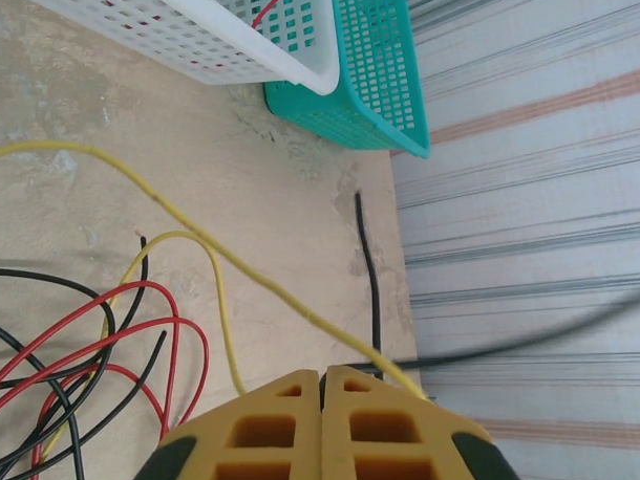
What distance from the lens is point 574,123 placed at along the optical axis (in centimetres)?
65.9

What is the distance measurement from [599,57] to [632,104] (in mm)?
92

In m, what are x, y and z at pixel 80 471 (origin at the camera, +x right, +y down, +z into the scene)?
(-0.116, 0.111, 0.195)

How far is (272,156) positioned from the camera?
0.41 meters

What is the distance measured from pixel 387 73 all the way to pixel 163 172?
15.56 inches

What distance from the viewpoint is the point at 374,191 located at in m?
0.64

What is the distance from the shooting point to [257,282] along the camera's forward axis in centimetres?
35.8

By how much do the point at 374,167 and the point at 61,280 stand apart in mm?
518

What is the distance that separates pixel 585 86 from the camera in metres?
0.65

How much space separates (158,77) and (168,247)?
127 mm

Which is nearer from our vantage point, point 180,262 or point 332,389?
point 332,389

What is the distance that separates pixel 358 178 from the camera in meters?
0.59

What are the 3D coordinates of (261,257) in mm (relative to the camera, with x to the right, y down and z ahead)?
(-53, 16, 370)

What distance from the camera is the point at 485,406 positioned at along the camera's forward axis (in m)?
0.70

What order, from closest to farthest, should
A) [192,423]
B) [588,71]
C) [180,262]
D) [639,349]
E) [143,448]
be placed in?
[192,423]
[143,448]
[180,262]
[639,349]
[588,71]

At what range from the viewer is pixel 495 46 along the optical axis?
722 millimetres

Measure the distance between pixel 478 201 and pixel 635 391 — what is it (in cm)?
36.7

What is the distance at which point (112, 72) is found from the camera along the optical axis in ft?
0.86

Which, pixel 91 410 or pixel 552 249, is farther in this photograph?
pixel 552 249

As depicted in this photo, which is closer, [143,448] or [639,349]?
[143,448]

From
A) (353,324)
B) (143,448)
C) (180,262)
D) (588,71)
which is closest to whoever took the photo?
(143,448)

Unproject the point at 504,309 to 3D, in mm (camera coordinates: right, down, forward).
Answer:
(314, 119, 697)

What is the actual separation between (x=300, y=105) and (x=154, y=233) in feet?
0.63
